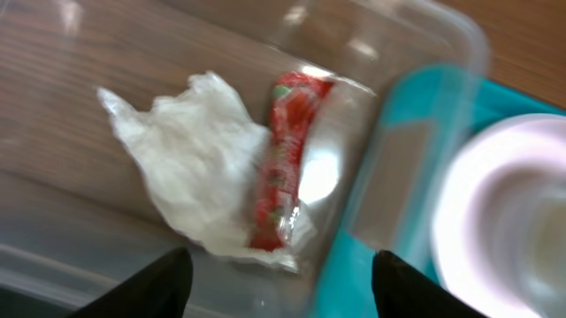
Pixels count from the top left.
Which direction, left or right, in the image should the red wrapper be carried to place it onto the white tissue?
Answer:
left
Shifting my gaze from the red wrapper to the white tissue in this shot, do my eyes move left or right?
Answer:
left
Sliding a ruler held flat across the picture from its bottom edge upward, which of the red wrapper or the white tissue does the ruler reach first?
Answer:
the white tissue
